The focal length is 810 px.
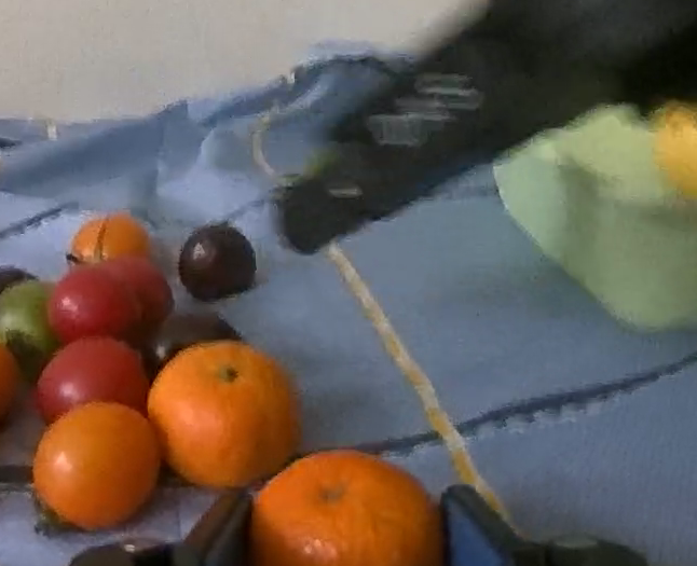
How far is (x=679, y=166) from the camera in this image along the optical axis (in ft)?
1.121

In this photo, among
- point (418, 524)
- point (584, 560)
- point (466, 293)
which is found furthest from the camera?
point (466, 293)

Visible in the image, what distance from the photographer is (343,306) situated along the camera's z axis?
270 mm

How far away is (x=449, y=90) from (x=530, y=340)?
140mm

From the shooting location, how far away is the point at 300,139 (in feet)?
1.379

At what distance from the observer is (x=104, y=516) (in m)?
0.169

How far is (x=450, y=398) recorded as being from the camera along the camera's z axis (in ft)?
0.734

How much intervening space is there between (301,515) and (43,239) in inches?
8.72

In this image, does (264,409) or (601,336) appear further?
(601,336)

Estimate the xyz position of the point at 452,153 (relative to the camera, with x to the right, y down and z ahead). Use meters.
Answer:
(0.017, -0.022, 0.133)

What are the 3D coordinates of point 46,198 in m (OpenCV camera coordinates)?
(-0.139, -0.040, 0.352)

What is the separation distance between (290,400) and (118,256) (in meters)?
0.085

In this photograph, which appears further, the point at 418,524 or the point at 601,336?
the point at 601,336

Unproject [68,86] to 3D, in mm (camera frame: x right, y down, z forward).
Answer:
(-150, -106, 406)

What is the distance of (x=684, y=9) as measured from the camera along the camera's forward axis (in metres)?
0.104

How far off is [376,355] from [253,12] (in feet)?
0.834

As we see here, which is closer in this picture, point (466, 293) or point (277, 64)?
point (466, 293)

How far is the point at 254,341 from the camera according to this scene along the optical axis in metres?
0.249

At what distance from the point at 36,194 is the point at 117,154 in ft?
0.165

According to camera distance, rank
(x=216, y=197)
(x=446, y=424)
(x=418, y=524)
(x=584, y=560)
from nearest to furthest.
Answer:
(x=584, y=560), (x=418, y=524), (x=446, y=424), (x=216, y=197)

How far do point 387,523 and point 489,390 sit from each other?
10.5cm

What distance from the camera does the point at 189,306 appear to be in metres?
0.267

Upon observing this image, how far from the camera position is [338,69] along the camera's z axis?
0.440m
